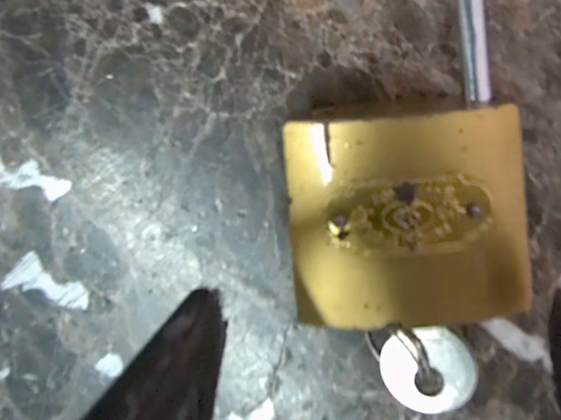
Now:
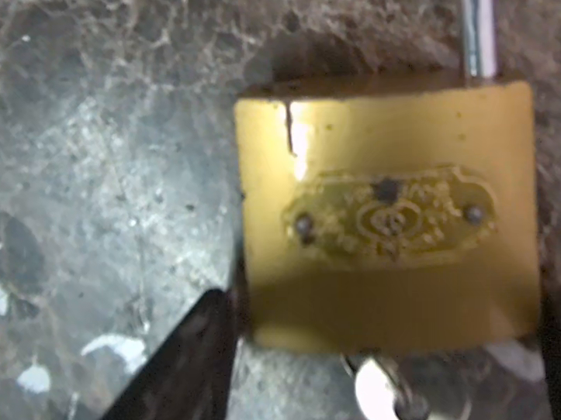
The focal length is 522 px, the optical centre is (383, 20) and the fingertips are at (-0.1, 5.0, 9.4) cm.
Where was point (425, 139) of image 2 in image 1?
[435, 151]
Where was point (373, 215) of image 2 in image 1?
[395, 213]
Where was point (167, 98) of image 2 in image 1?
[224, 123]
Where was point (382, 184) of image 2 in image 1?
[402, 188]
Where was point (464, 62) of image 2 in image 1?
[465, 89]
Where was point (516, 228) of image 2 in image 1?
[510, 223]
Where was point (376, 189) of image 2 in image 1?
[397, 191]
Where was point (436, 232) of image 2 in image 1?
[445, 226]
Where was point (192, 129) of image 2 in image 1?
[243, 149]
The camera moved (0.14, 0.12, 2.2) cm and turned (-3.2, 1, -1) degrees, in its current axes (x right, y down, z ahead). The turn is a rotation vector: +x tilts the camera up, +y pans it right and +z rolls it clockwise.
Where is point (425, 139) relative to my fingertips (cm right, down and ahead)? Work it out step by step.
In image 1: (435, 151)
Lens distortion: small, but non-square pixels can throw off triangulation
Estimated depth ≈ 8.0 cm
Right of the camera = (x − centre x) × depth / focal length = (425 − 383) × 8.0 / 522 = 0.6 cm
Down from the camera = (y − centre y) × depth / focal length = (139 − 20) × 8.0 / 522 = 1.8 cm
From the fingertips = (right, down, depth) − fingertips = (0.6, 1.8, 8.0) − (-0.1, 5.0, 9.4) = (0.7, -3.2, -1.4) cm
Between the fingers? no
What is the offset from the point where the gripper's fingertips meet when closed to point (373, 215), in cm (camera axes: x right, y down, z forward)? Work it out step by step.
In image 1: (395, 213)
Lens distortion: small, but non-square pixels can throw off triangulation
Estimated depth ≈ 8.1 cm
Right of the camera ≈ -0.2 cm
Down from the camera ≈ 2.8 cm
From the fingertips = (right, down, depth) − fingertips = (-0.2, 2.8, 8.1) − (-0.1, 5.0, 9.4) = (-0.1, -2.2, -1.3) cm
Between the fingers? no
